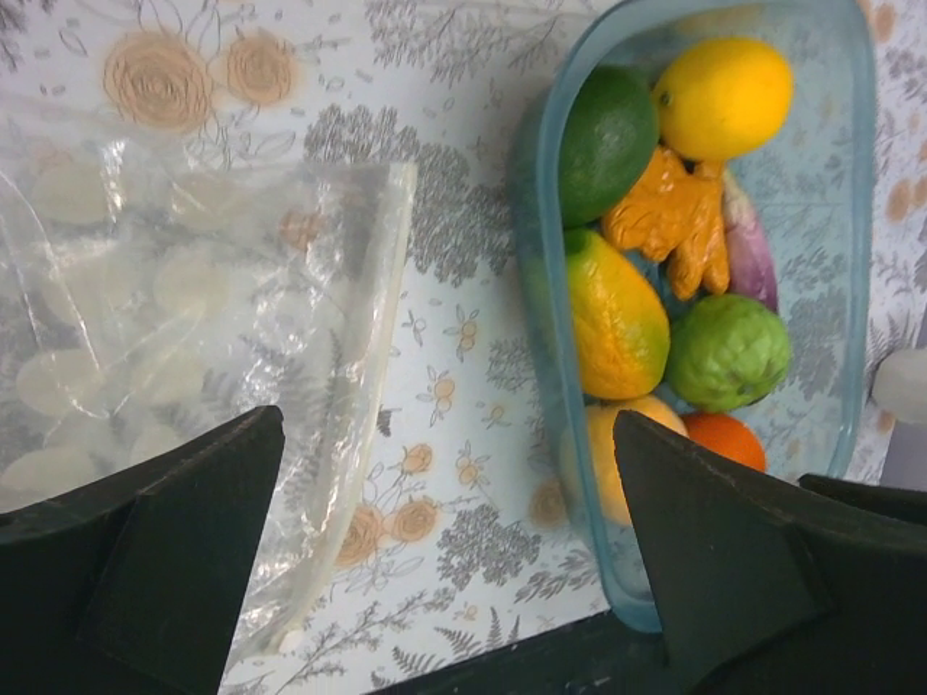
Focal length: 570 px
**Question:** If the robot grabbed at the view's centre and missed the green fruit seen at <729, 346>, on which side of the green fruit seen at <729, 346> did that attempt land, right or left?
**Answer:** left

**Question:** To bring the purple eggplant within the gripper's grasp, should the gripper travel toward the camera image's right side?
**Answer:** yes

